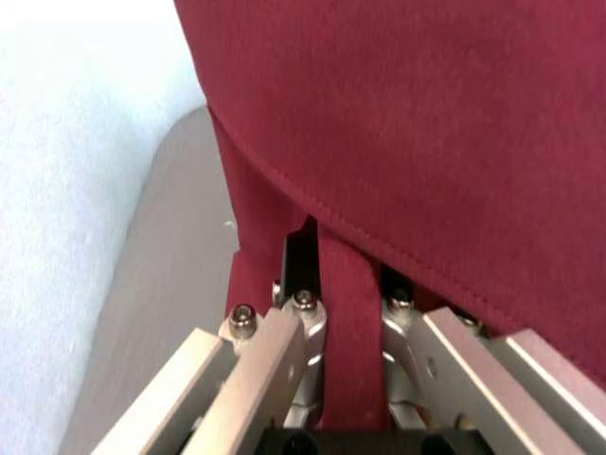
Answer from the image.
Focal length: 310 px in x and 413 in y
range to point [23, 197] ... 47.7 cm
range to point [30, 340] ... 46.9 cm
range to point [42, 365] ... 48.1 cm
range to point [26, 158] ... 48.5 cm
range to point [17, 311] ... 45.6 cm
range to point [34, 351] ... 47.2 cm
